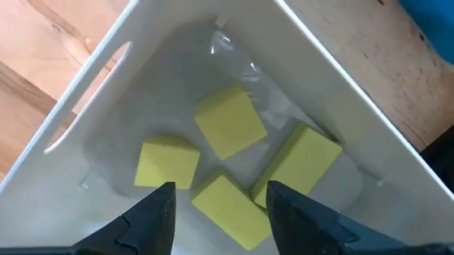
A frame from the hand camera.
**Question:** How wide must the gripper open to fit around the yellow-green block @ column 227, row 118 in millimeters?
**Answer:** 32 mm

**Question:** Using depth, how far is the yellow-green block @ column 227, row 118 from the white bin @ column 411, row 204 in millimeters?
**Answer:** 125 mm

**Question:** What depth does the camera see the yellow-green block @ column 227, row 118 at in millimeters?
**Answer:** 151 mm

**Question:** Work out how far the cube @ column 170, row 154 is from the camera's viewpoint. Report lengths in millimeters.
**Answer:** 164 mm

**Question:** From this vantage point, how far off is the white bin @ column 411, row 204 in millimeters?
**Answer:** 161 mm

